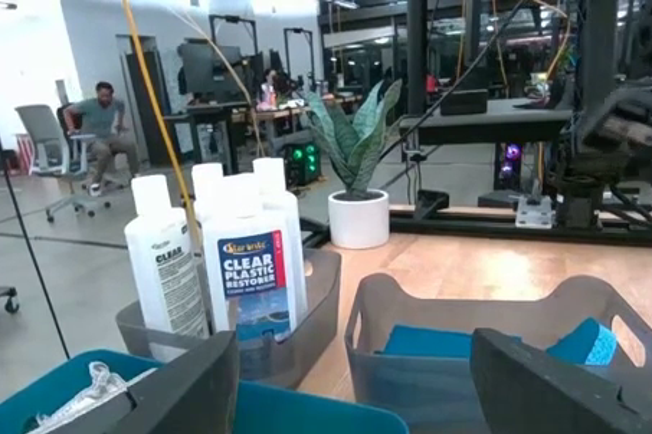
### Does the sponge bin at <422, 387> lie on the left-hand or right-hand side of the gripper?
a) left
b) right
b)

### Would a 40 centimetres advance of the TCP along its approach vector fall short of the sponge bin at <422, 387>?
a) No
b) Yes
a)

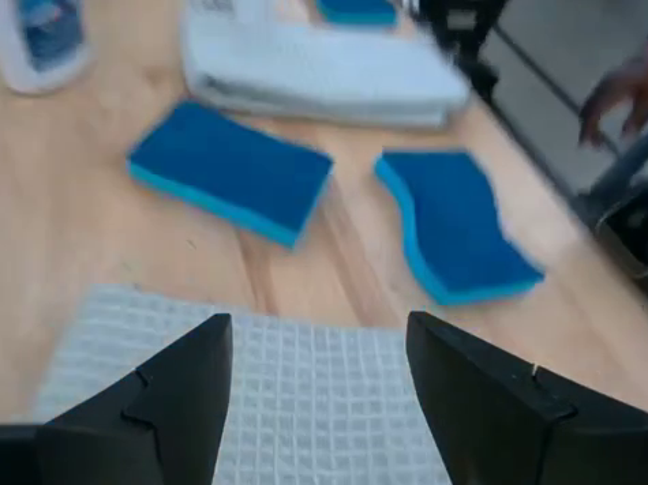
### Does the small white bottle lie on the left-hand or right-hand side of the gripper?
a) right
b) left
b)

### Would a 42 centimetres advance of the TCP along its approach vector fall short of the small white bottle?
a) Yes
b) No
b)

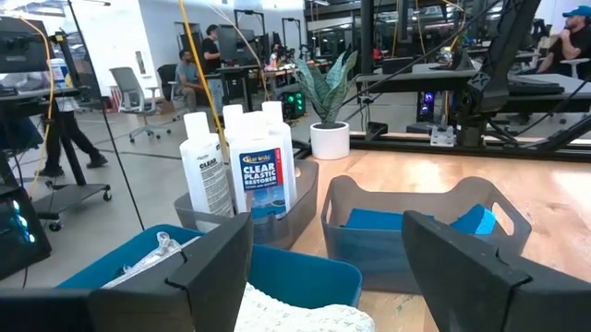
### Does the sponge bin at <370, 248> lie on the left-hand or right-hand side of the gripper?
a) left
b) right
b)

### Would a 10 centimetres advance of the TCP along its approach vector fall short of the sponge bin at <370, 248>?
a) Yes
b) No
a)

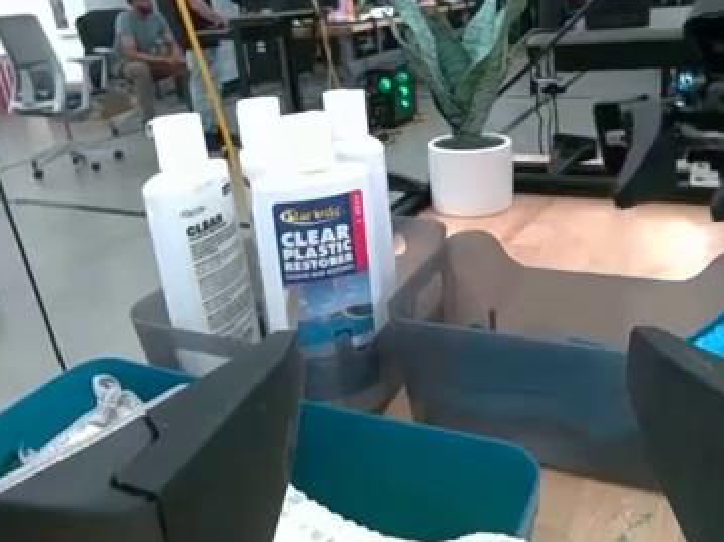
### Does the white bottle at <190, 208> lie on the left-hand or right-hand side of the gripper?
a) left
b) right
a)

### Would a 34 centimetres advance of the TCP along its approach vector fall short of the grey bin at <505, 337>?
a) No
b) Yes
a)

